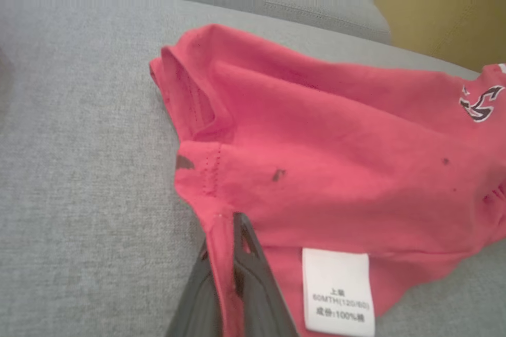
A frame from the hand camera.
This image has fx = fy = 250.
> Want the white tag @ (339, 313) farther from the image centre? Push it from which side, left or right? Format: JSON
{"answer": "left"}
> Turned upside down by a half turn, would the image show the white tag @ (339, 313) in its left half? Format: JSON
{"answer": "yes"}
